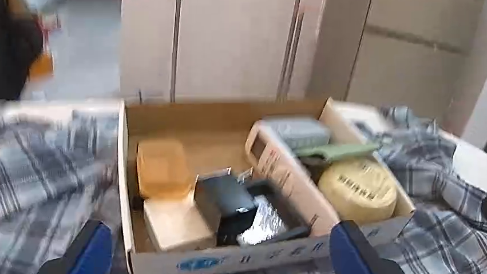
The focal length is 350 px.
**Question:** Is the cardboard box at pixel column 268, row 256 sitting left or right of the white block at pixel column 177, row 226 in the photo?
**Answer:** right

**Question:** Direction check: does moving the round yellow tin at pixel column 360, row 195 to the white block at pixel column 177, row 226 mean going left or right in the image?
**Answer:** left

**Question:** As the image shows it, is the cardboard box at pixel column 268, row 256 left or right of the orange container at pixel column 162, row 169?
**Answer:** right

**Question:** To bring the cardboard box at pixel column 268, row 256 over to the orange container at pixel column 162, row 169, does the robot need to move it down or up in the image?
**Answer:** up

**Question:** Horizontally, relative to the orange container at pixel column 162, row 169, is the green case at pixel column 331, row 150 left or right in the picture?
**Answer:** right

